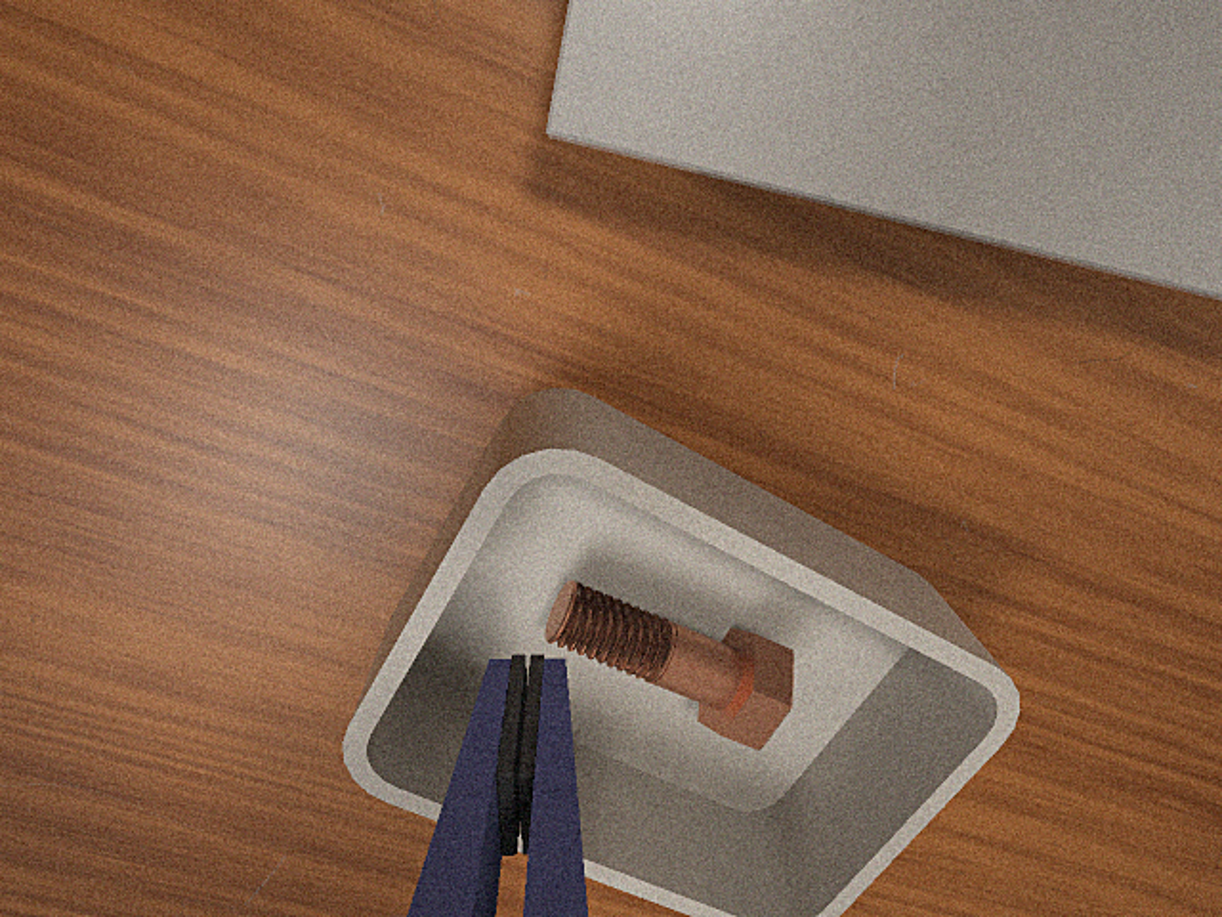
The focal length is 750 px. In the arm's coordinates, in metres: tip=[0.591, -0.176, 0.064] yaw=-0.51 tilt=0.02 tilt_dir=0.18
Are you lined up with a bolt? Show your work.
Bolt: pixel (682, 661)
Where the gripper would land: (544, 484)
Gap right in the picture ~ 0.040 m
Gap up in the picture ~ -0.047 m
Picture right, in the arm's axes = (cos(yaw), sin(yaw)) = (cos(-0.51), sin(-0.51)) = (0.873, -0.488)
Picture up, in the arm's axes = (-sin(yaw), cos(yaw)) = (0.488, 0.873)
Move = gap right * picture right + gap up * picture up = 0.040 * (0.873, -0.488) + (-0.047) * (0.488, 0.873) = (0.012, -0.061) m
New position = tip + move = (0.591, -0.176) + (0.012, -0.061) = (0.603, -0.237) m
Distance to move = sqrt(0.012**2 + (-0.061)**2) = 0.062 m
Lined up (within 0.02 m)? 0.062 >= 0.02, so no
